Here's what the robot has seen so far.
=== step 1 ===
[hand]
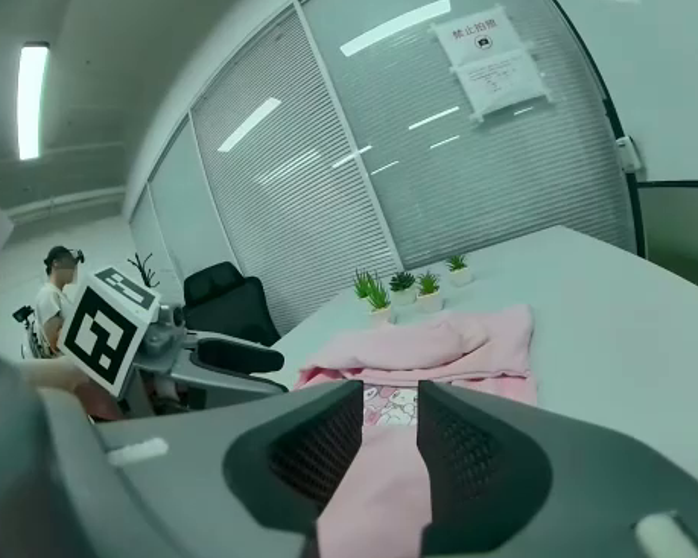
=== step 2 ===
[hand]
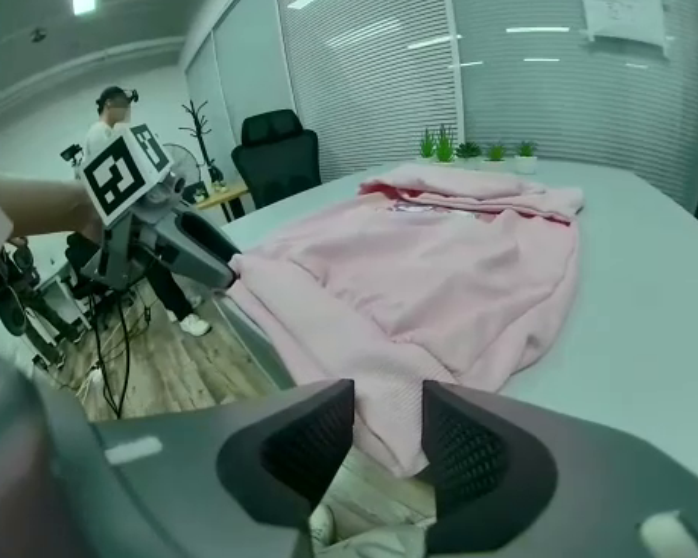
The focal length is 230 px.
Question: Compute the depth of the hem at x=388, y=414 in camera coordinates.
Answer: roughly 10.2 centimeters

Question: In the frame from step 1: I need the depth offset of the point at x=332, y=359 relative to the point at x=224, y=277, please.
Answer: roughly -92.5 centimeters

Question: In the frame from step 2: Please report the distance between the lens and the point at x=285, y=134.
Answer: roughly 124.2 centimeters

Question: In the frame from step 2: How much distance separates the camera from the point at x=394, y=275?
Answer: roughly 18.0 centimeters

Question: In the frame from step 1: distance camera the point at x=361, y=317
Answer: roughly 67.4 centimeters

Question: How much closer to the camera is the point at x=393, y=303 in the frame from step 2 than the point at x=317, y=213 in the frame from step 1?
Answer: 102.1 centimeters

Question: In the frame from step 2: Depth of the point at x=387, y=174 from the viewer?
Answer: roughly 42.4 centimeters

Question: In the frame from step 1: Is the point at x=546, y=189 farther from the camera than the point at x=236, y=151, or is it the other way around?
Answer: the point at x=236, y=151

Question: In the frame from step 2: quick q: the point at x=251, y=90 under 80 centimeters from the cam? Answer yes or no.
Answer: no

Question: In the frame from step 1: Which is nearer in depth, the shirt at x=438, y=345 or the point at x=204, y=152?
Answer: the shirt at x=438, y=345

